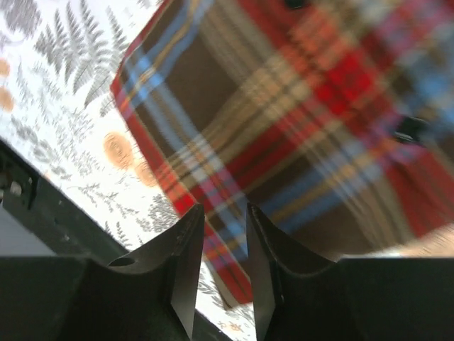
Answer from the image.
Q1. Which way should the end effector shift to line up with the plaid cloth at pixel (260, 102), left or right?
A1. right

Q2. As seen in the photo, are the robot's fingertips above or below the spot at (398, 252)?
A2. above

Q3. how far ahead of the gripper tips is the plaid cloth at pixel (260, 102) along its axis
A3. 41 mm

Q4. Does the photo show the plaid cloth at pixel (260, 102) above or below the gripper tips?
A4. above

